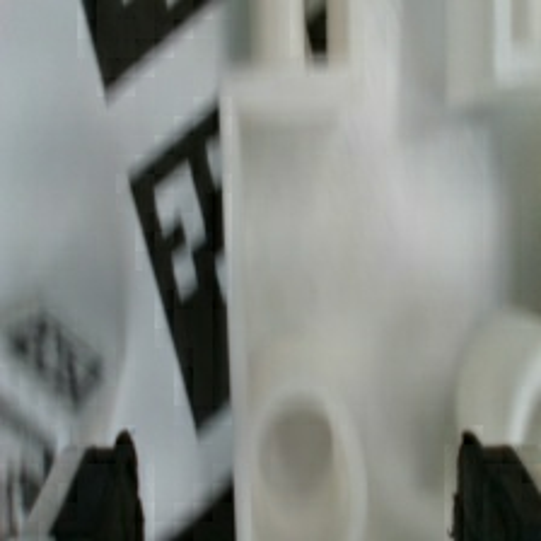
- please estimate depth for the spot at pixel 117,179
- approx. 12 centimetres
- I want to know how far the spot at pixel 114,348 is from the camera.
- approx. 12 centimetres
- How far away from the viewer does the spot at pixel 179,264 sit?
- approx. 12 centimetres
- what is distance of the spot at pixel 262,496 to the camera
- approx. 13 centimetres
- For this image, determine the depth of the spot at pixel 155,387.
- approx. 12 centimetres
- Depth of the spot at pixel 406,493 from the viewer?
- approx. 13 centimetres
- Give the depth of the spot at pixel 95,73 relative to the camera.
- approx. 12 centimetres
